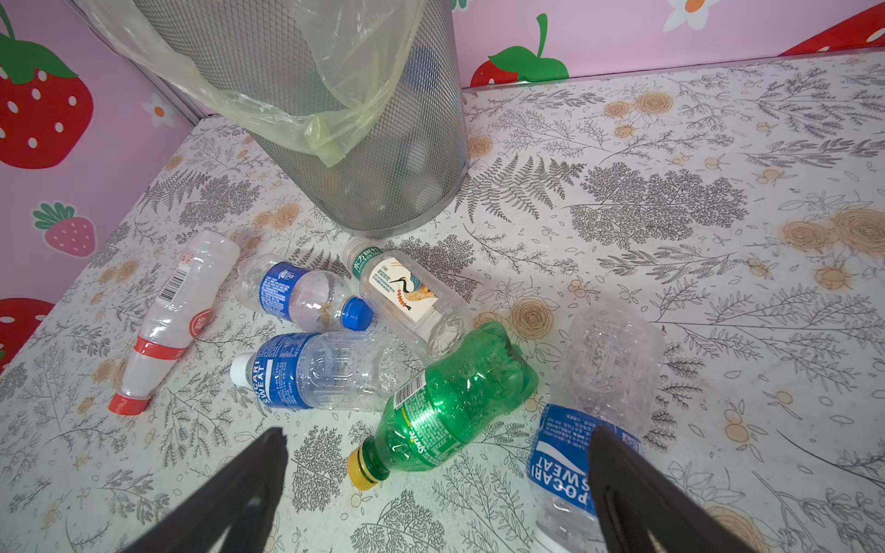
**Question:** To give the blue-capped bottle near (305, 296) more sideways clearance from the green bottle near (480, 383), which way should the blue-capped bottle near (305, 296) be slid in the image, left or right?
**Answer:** left

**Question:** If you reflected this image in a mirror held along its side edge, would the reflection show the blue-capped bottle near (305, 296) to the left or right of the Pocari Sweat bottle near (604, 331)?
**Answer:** right

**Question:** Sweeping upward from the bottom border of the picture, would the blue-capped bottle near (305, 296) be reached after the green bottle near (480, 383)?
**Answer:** yes

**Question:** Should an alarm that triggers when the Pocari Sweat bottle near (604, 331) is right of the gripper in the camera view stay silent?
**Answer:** no

